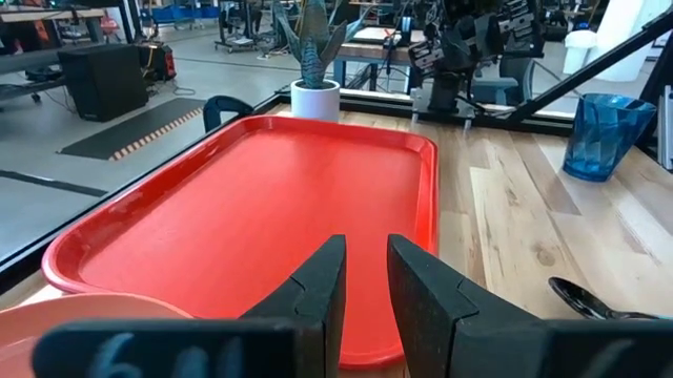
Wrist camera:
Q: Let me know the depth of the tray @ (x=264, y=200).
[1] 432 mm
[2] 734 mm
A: 1
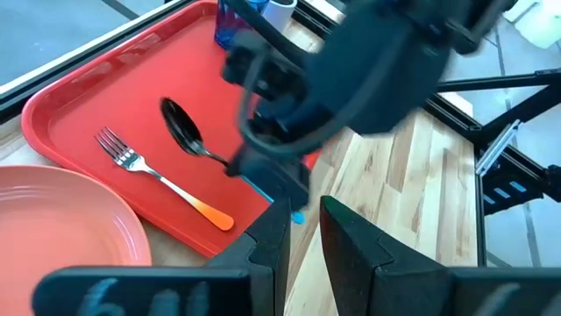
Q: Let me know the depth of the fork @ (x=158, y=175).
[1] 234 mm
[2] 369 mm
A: 2
